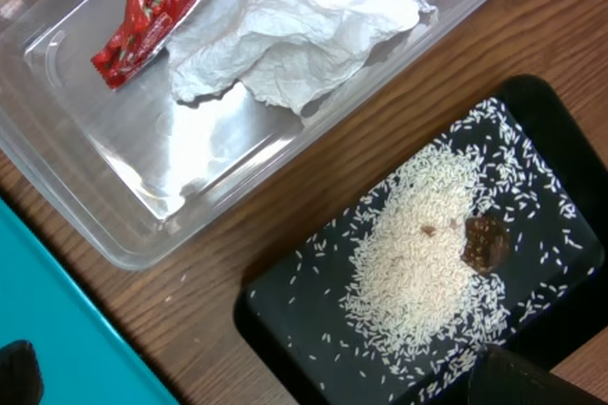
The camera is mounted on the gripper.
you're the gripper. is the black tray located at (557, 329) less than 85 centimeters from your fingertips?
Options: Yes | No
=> Yes
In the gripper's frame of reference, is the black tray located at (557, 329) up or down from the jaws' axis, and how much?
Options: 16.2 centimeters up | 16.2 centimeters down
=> 16.2 centimeters down
